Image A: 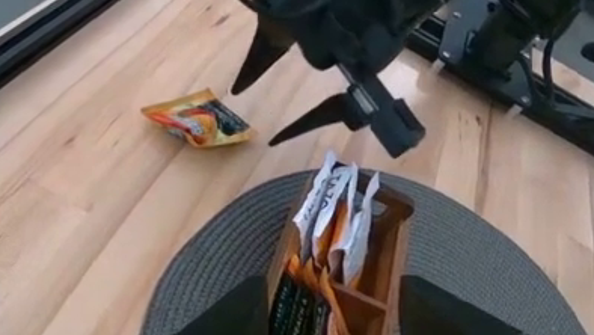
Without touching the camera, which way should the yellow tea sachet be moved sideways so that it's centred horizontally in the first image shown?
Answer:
Right.
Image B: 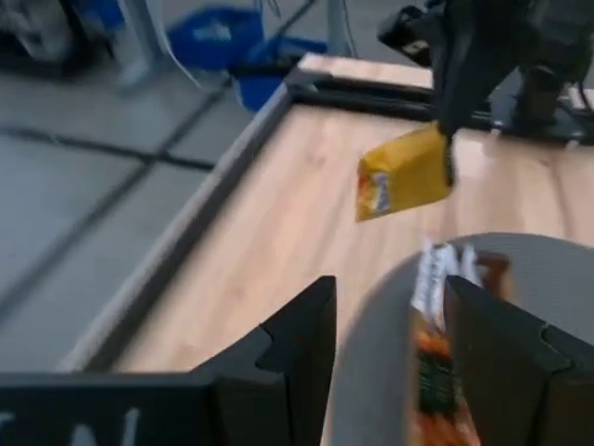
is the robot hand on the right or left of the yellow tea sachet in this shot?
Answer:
Left.
